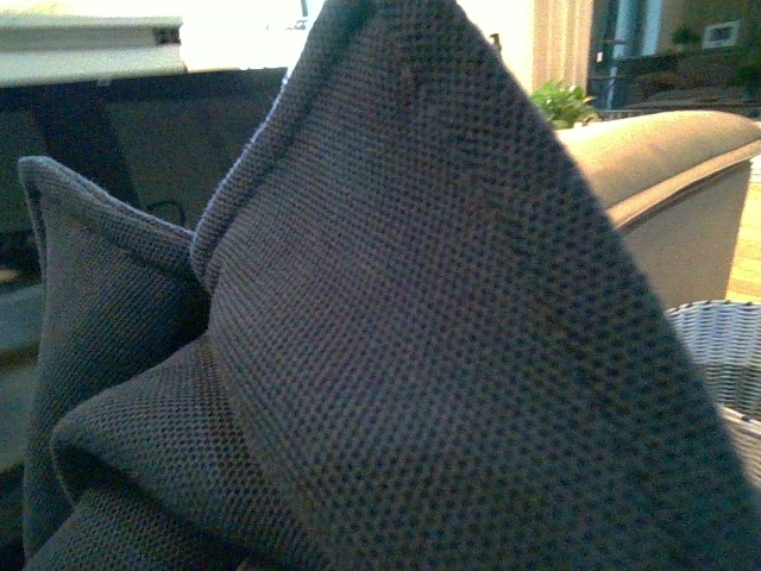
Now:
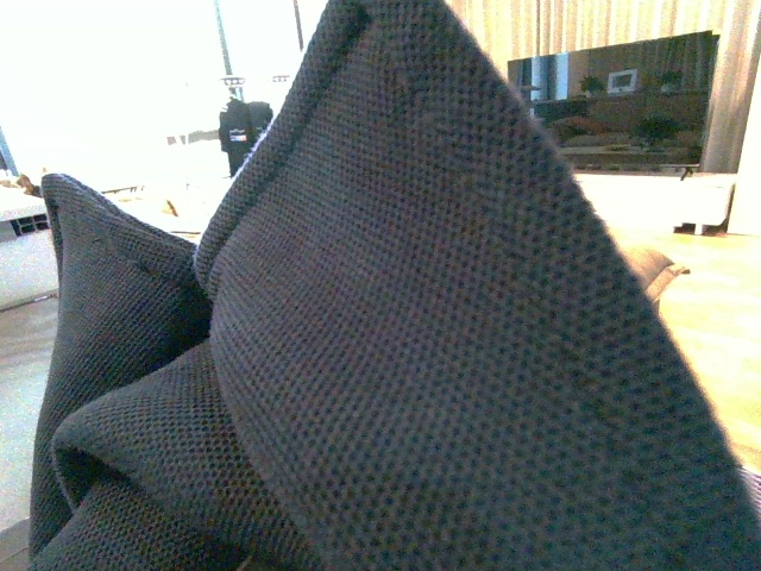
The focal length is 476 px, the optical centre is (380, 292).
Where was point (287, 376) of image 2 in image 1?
moved
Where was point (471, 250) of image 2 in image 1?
moved
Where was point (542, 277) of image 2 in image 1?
moved
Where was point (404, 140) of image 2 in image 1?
moved
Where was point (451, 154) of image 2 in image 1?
moved
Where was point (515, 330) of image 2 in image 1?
moved
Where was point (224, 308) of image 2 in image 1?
moved
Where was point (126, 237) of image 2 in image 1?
moved
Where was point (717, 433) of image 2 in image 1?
on the gripper
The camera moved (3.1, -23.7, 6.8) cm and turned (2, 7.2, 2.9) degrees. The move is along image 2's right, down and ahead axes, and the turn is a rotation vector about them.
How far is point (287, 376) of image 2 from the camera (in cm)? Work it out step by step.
Same point in image 1: it moved, so can't triangulate
Estimated depth ≈ 6.0 cm
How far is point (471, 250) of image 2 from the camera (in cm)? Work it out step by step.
Same point in image 1: it moved, so can't triangulate
Estimated depth ≈ 5.8 cm
